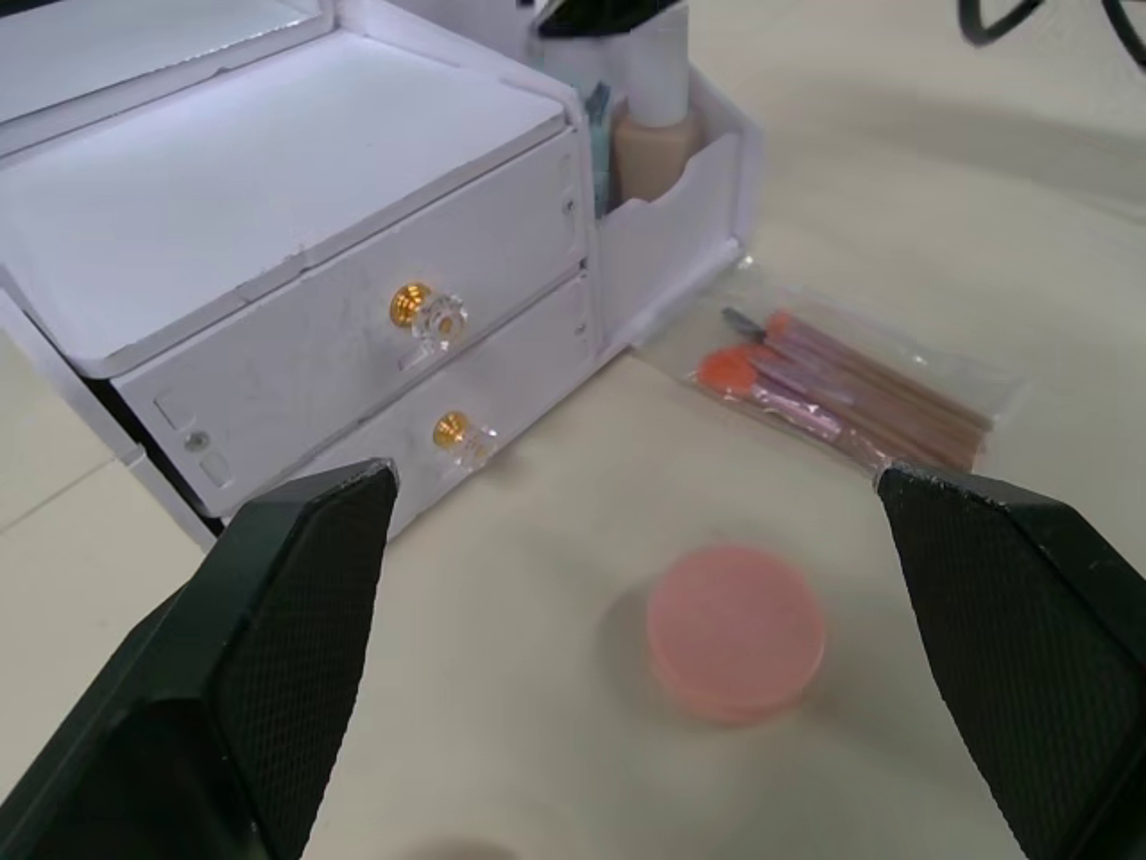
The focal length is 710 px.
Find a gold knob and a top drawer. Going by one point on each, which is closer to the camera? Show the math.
Gold knob: at (412, 296), depth ≈ 20.2 cm
Top drawer: at (248, 395), depth ≈ 17.8 cm
Comparison: 17.8 < 20.2
Closer: top drawer
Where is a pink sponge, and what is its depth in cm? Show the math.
Pixel: (735, 613)
Edges: (735, 547), (735, 724)
Size in the image = 724 − 547 = 177 px
Physical size ≈ 5.6 cm
Distance from the camera = focal length × physical size ÷ size in the image = 710 × 5.6 ÷ 177 = 22.5 cm
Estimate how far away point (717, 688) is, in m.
0.205
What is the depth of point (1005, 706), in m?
0.072
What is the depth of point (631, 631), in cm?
22.8
